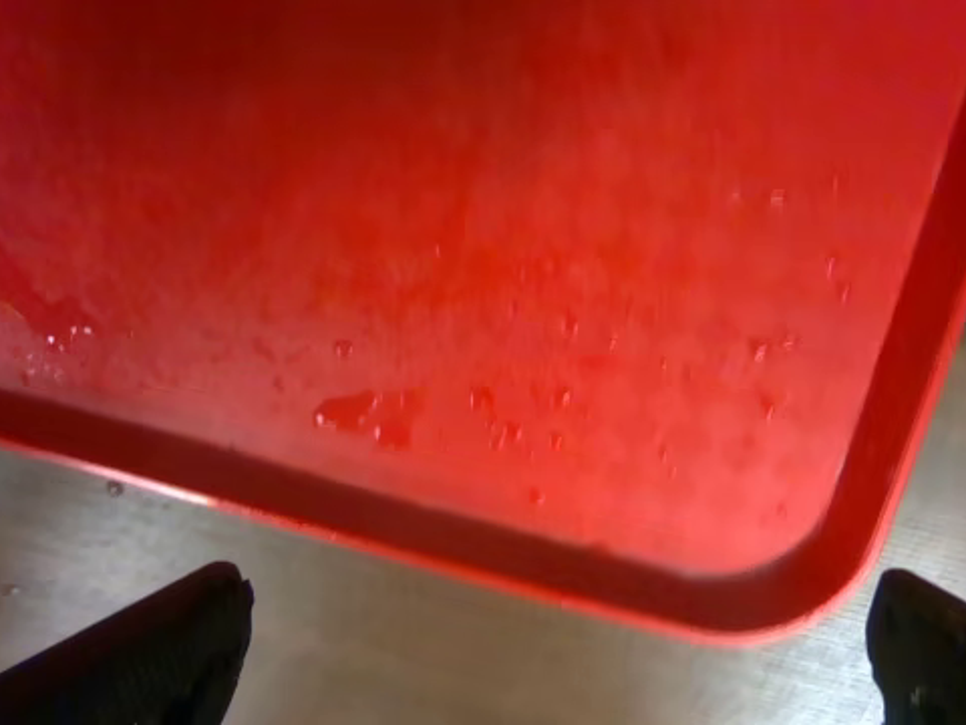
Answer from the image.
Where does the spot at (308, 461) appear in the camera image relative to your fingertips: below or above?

In the camera image, the spot at (308, 461) is above the fingertips.

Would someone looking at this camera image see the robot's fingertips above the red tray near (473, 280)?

No.

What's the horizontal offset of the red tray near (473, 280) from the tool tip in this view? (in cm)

The left/right displacement of the red tray near (473, 280) relative to the tool tip is 2.8 cm left.

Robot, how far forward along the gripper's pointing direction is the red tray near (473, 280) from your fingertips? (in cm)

The red tray near (473, 280) lies ahead of the gripper tips, along the gripper axis, by 13.9 cm.

